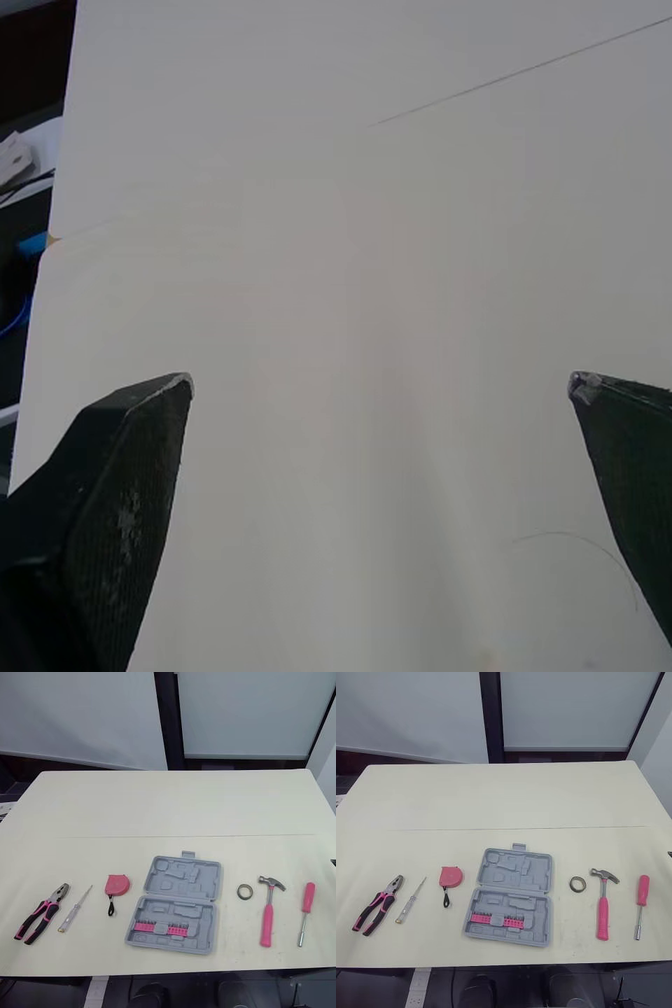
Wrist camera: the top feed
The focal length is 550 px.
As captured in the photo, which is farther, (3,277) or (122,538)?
(3,277)

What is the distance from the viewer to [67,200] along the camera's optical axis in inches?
17.52

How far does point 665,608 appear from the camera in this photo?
0.245 ft

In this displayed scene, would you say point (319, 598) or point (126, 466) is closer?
point (126, 466)

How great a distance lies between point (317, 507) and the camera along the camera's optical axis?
0.801 feet

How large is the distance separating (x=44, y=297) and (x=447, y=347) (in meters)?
0.29

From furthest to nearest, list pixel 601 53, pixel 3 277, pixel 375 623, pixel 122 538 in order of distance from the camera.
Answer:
pixel 3 277
pixel 601 53
pixel 375 623
pixel 122 538

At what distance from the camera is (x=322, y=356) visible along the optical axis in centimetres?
28.2

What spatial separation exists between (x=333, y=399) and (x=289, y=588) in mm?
87

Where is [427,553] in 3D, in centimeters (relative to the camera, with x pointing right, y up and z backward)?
(3.8, -8.9, -22.2)

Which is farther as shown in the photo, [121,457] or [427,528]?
[427,528]

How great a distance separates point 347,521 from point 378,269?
0.442 feet

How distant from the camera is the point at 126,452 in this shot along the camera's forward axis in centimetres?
7.1

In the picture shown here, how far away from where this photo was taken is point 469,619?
20.6 centimetres

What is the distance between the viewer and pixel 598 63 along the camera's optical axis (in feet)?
1.10

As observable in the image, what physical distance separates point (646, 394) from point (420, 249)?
22.5 cm

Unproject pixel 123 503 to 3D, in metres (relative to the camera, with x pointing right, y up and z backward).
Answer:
(-0.027, -0.021, -0.069)

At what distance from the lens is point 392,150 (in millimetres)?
352

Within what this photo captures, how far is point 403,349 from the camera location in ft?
0.89

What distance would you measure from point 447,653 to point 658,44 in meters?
0.36

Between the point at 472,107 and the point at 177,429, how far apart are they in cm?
32.4

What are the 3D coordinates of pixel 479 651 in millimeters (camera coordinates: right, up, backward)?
(53, -116, -199)

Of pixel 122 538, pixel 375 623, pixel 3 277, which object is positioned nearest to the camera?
pixel 122 538
